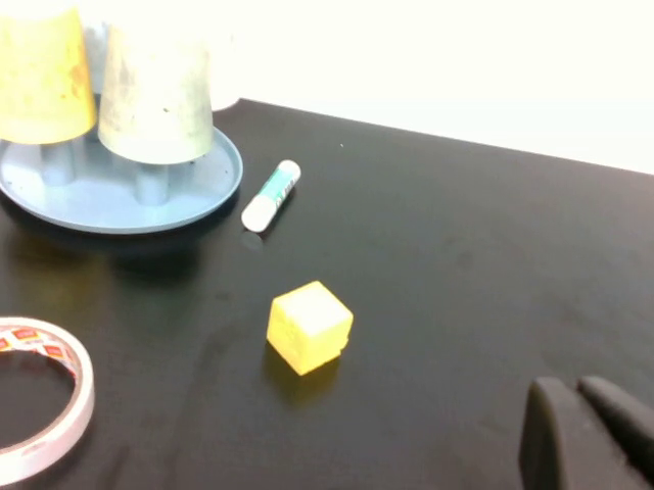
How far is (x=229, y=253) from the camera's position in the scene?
0.465 meters

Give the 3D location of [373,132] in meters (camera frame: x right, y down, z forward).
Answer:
(0.059, -0.130, 0.671)

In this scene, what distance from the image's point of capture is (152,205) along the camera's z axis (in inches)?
19.19

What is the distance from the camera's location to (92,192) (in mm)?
485

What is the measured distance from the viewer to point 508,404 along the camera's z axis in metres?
0.407

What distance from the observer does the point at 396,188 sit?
591 mm

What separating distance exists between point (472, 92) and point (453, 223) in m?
0.203

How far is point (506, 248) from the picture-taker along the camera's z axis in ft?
1.795

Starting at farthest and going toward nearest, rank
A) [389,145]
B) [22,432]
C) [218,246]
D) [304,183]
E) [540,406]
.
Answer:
[389,145], [304,183], [218,246], [22,432], [540,406]

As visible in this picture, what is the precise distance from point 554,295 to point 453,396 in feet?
0.527

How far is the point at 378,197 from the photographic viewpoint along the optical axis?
1.877ft

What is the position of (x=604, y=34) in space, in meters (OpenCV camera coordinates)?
(0.297, -0.227, 0.647)

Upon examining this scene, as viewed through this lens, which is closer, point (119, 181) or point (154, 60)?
point (154, 60)

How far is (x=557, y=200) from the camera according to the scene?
0.634m

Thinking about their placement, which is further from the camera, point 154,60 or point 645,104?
point 645,104

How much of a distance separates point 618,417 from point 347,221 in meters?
0.439

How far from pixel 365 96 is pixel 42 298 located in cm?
43.1

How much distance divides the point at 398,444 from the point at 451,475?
34 millimetres

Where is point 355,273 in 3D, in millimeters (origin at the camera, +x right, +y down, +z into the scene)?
(28, 17, 478)

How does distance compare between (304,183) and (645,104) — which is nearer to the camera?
(304,183)

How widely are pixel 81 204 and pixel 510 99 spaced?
0.472m

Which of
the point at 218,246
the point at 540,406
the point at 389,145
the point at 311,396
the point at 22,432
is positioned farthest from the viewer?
the point at 389,145

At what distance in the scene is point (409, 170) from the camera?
62.1 cm
